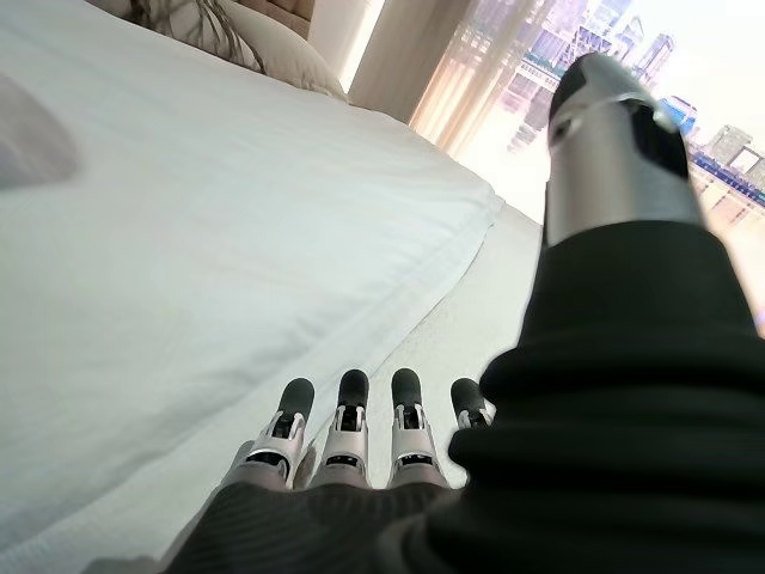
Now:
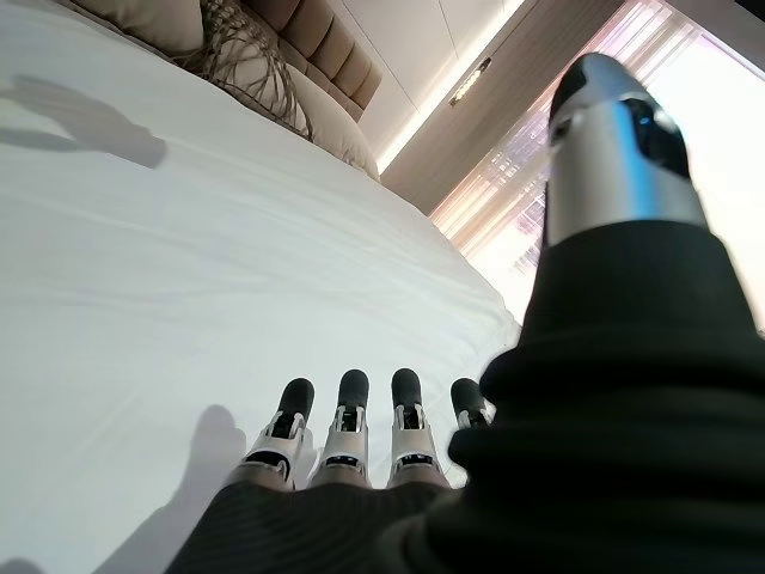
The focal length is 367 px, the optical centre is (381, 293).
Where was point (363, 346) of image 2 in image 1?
[348, 236]
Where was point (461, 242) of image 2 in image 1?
[449, 140]
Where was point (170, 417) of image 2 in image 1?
[220, 291]
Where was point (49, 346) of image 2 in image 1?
[131, 264]
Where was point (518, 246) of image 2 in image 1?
[507, 128]
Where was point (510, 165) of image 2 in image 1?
[482, 39]
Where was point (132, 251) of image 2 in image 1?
[153, 201]
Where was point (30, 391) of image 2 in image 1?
[133, 288]
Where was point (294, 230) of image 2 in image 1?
[269, 161]
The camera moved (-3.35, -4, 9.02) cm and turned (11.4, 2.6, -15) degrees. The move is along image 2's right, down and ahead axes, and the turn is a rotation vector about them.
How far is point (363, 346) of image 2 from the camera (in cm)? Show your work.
In image 1: (348, 236)
Lens distortion: small
Without the rotation = (348, 236) rotated by (-11.4, -2.6, 15) degrees = (338, 300)
Parallax in y = 300 - 346 = -46 px
Pixels from centre = 300 - 293 = 7 px
Depth = (focal length · move down - pixels from centre · move ahead) / parallax = (367 · (-4) - 7 · 9.02) / (-46) = (-1468 - 63.14) / (-46) = -1531.14 / (-46) = 33.3 cm
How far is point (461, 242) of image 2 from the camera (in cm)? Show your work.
In image 1: (449, 140)
Lens distortion: small
Without the rotation = (449, 140) rotated by (-11.4, -2.6, 15) degrees = (455, 239)
Parallax in x = 455 - 461 = -6 px, too small to triangulate
Depth by eye ≈ 306.2 cm
